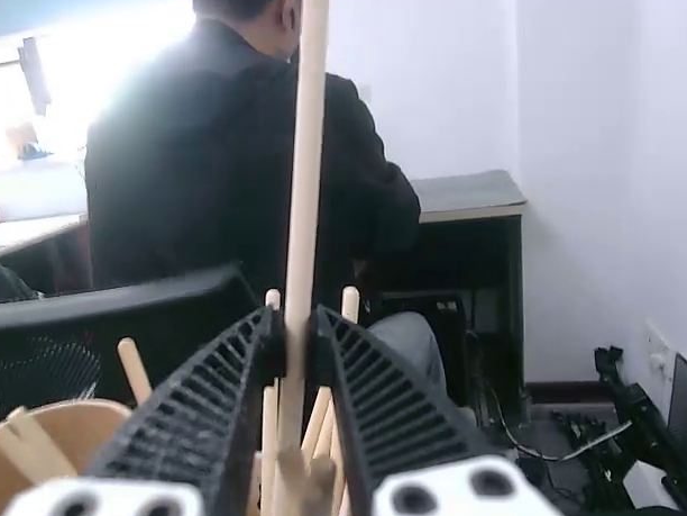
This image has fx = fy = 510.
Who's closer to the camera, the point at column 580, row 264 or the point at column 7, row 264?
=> The point at column 580, row 264
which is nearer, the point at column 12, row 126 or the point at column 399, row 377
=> The point at column 399, row 377
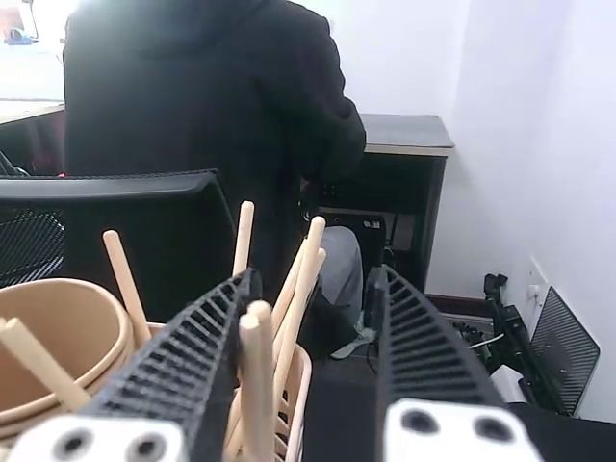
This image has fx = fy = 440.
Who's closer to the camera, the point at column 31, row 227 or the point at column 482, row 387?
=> The point at column 482, row 387
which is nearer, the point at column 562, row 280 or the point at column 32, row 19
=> The point at column 562, row 280
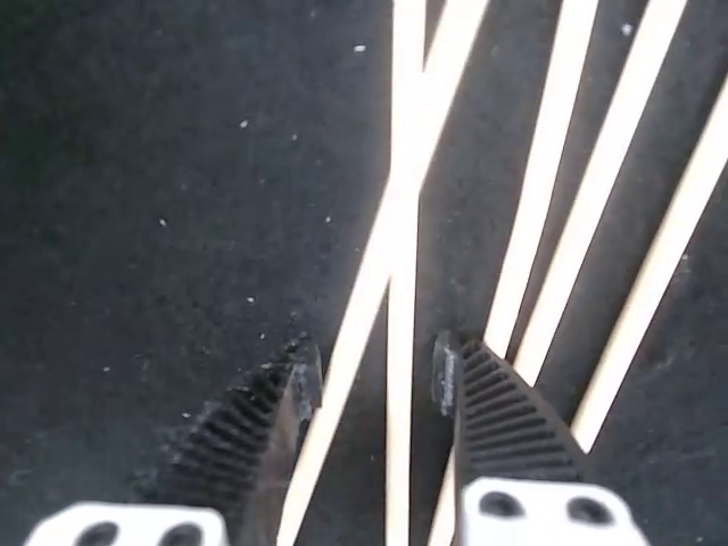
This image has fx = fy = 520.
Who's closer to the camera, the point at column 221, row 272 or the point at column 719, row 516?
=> The point at column 221, row 272
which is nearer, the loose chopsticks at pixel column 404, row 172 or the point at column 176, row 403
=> The loose chopsticks at pixel column 404, row 172
